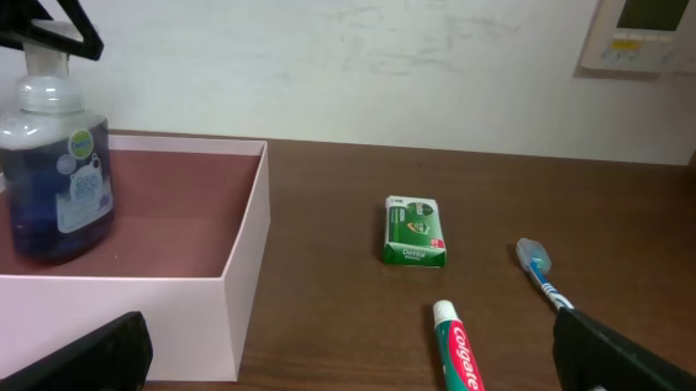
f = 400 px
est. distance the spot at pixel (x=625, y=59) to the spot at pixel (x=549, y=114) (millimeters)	121
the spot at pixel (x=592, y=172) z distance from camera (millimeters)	597
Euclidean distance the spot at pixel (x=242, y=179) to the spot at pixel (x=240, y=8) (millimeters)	279
